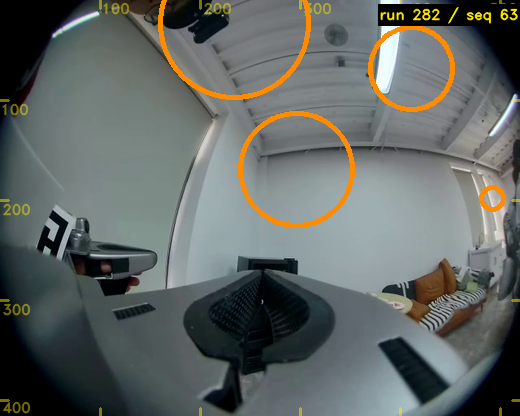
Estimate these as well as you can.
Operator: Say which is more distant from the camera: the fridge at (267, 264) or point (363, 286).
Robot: Point (363, 286).
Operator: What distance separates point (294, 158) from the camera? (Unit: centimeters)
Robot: 211.5cm.
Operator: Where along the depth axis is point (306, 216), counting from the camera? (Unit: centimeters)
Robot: 174.4cm.
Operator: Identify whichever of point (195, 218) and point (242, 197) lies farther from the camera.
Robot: Point (242, 197).
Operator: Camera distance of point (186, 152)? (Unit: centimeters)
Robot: 103.3cm.
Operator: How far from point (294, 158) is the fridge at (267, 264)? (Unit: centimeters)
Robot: 190.3cm.
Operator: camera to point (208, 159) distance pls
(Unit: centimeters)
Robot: 107.5cm.
